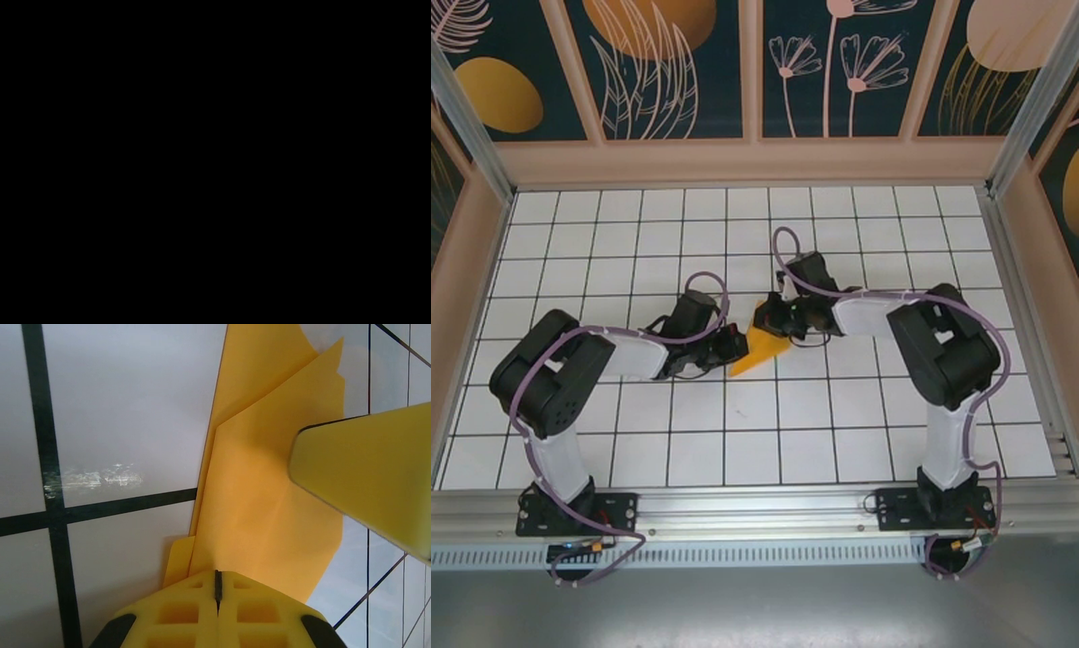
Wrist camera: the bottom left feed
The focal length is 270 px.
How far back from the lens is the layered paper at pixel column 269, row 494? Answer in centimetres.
11.3 centimetres
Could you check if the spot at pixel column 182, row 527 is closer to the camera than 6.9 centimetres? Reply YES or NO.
NO
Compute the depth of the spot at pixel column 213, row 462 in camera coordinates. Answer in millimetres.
93 millimetres
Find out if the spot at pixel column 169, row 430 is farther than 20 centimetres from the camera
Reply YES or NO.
NO
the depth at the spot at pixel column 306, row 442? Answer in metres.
0.076 metres
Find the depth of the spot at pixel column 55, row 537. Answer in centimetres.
6.3 centimetres
